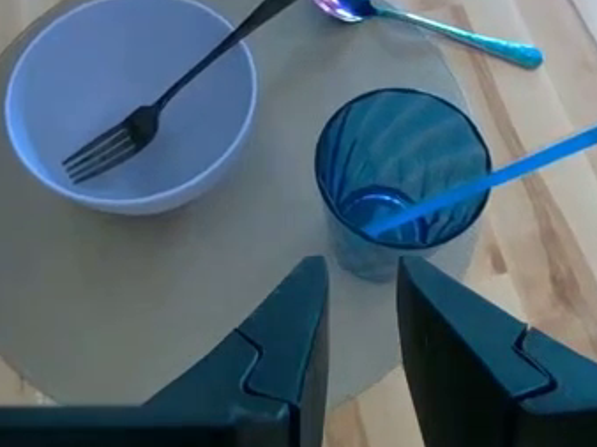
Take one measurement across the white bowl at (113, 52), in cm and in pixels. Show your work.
Physical span ≈ 14.4 cm
Opposite edges: (12, 77), (249, 125)
Apparent span = √((249 - 12)² + (125 - 77)²) = 242 px
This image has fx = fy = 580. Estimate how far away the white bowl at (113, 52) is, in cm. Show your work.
Distance = focal length · physical span / apparent span = 580 · 14.4 / 242 = 34.5 cm
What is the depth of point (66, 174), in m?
0.366
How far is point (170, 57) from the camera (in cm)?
38.9
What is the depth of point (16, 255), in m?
0.376
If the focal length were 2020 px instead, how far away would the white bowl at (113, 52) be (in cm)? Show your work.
Distance = focal length · physical span / apparent span = 2020 · 14.4 / 242 = 120.2 cm
